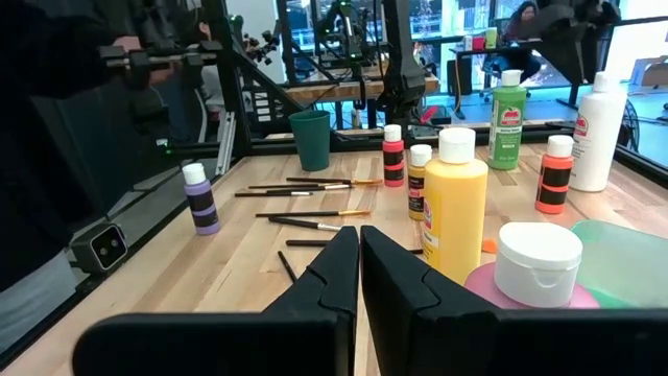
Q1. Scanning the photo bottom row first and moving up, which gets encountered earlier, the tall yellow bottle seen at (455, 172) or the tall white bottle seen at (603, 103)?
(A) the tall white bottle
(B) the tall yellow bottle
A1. B

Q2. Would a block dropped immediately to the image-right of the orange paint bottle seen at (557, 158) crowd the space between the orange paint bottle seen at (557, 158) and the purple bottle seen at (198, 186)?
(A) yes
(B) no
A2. B

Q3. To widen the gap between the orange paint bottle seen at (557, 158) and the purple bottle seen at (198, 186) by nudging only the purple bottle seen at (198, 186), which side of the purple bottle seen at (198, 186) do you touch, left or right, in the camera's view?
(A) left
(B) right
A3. B

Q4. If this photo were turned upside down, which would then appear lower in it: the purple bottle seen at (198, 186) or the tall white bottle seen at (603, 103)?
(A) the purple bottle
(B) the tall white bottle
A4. B

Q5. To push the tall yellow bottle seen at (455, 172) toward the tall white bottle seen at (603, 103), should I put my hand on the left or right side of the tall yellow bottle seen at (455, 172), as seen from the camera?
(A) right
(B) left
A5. B

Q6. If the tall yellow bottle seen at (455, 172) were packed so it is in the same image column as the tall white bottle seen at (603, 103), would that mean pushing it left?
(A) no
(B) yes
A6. A

